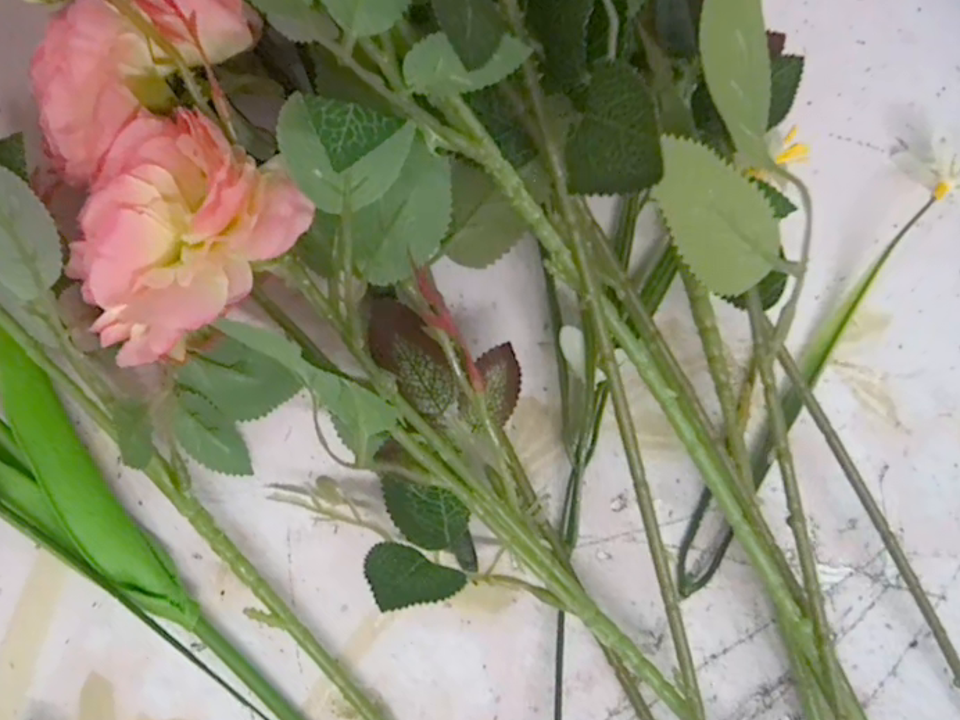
> I'm curious how wide the pale pink carnation at 192,214 is. Answer in inches. Format: JSON
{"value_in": 2.2}
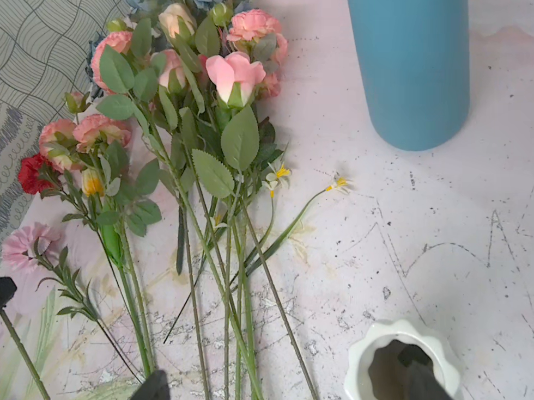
> I'm curious how wide the pink flower at 235,74 is. Answer in inches. Format: JSON
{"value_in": 2.2}
